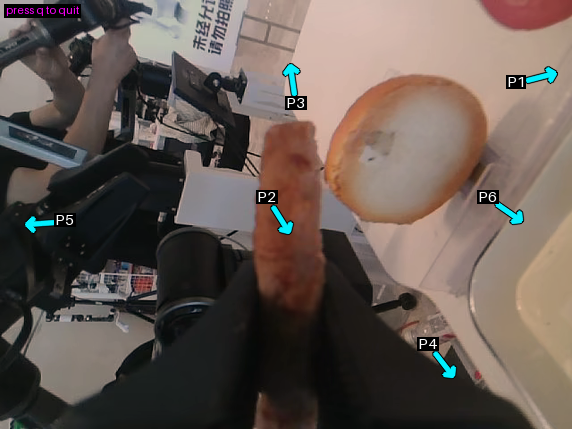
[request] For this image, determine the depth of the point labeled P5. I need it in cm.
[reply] Approximately 32.6 cm
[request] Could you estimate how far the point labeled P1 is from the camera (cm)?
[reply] Approximately 24.1 cm
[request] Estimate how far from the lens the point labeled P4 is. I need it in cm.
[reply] Approximately 6.6 cm
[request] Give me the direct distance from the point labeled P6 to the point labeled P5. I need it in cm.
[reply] Approximately 32.8 cm
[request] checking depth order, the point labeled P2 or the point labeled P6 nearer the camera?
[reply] The point labeled P2
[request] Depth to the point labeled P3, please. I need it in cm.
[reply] Approximately 64.8 cm
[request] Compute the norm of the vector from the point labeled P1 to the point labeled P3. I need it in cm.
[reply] Approximately 45.0 cm
